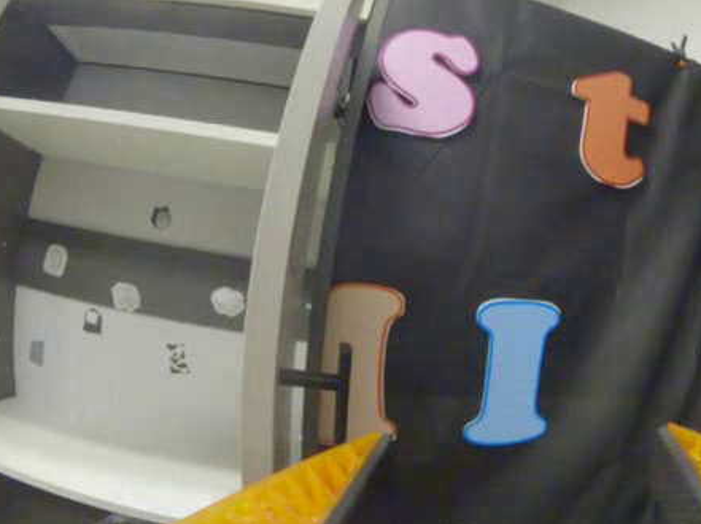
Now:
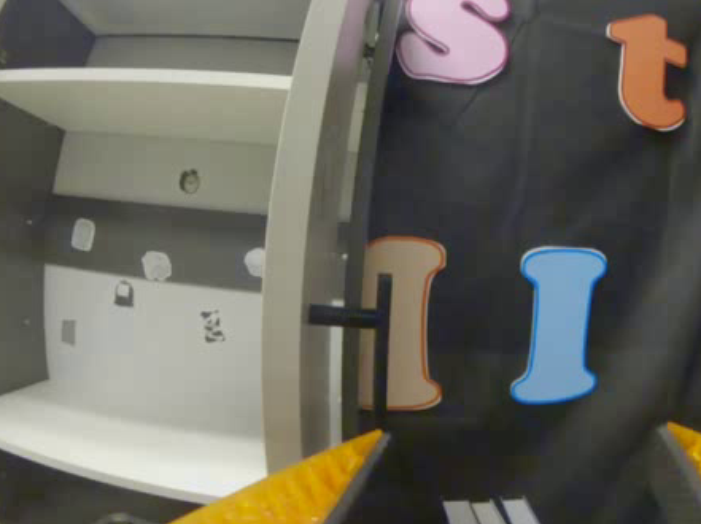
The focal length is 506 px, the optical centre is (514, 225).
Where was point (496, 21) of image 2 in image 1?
[465, 75]
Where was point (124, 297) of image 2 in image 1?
[93, 324]
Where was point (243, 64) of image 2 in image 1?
[220, 106]
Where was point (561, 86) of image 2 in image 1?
[525, 142]
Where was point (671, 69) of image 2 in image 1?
[633, 127]
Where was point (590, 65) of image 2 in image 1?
[554, 122]
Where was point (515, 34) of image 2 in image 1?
[483, 88]
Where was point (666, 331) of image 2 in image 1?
[617, 380]
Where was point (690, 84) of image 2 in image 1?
[651, 143]
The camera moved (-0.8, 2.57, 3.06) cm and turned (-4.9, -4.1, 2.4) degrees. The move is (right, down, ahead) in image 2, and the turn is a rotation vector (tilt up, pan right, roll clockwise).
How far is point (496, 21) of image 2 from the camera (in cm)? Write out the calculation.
Match in image 1: (465, 75)
Lens distortion: too large to triangulate
Depth ≈ 84.8 cm
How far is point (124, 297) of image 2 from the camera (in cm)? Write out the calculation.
Match in image 1: (93, 324)
Lens distortion: too large to triangulate
Depth ≈ 58.3 cm
